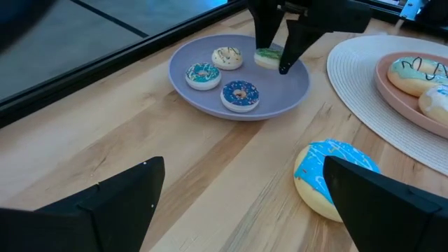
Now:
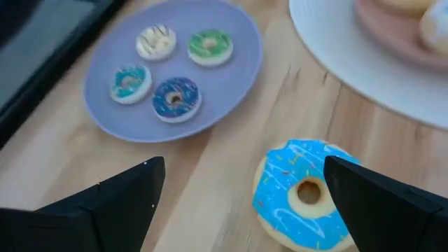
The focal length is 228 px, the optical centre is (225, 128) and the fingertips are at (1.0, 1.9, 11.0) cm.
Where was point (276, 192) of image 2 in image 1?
[317, 166]
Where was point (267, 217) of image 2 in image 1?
[309, 180]
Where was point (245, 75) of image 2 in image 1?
[295, 95]
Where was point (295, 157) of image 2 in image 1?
[332, 149]
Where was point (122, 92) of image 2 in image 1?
[198, 78]
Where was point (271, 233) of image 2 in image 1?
[309, 194]
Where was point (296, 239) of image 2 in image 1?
[330, 198]
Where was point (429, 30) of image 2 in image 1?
[426, 103]
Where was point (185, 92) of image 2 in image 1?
[250, 92]
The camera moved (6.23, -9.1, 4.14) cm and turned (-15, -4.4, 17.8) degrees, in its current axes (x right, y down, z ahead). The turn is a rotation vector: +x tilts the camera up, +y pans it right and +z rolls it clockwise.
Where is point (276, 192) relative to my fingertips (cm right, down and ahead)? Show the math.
In image 1: (317, 166)
Lens distortion: small
Corrected for the turn = (317, 166) rotated by (15, 4.4, -17.8) degrees = (337, 73)
Parallax in y = 73 - 192 = -119 px
Pixels from centre = 73 - 128 = -55 px
Depth = (focal length × move down - pixels from centre × move ahead) / parallax = (228 × (-9.1) - (-55) × 4.14) / (-119) = (-2074.8 - (-227.7)) / (-119) = -1847.1 / (-119) = 15.5 cm
Right of the camera = (x - centre x) × depth / focal length = (276 - 225) × 15.5 / 228 = 3.5 cm
Down from the camera = (y - centre y) × depth / focal length = (192 - 128) × 15.5 / 228 = 4.4 cm
Offset = (right, down, depth) - fingertips = (3.5, 4.4, 15.5) - (1.0, 1.9, 11.0) = (2.5, 2.5, 4.5) cm
If I closed now, would that point be between the fingertips? no
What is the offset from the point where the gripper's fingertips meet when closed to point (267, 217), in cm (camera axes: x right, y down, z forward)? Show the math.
In image 1: (309, 180)
Lens distortion: small
Corrected for the turn = (309, 180) rotated by (15, 4.4, -17.8) degrees = (331, 90)
Parallax in y = 90 - 217 = -127 px
Pixels from centre = 90 - 128 = -38 px
Depth = (focal length × move down - pixels from centre × move ahead) / parallax = (228 × (-9.1) - (-38) × 4.14) / (-127) = (-2074.8 - (-157.32)) / (-127) = -1917.48 / (-127) = 15.1 cm
Right of the camera = (x - centre x) × depth / focal length = (267 - 225) × 15.1 / 228 = 2.8 cm
Down from the camera = (y - centre y) × depth / focal length = (217 - 128) × 15.1 / 228 = 5.9 cm
Offset = (right, down, depth) - fingertips = (2.8, 5.9, 15.1) - (1.0, 1.9, 11.0) = (1.8, 4.0, 4.1) cm
If I closed now, would that point be between the fingertips? no
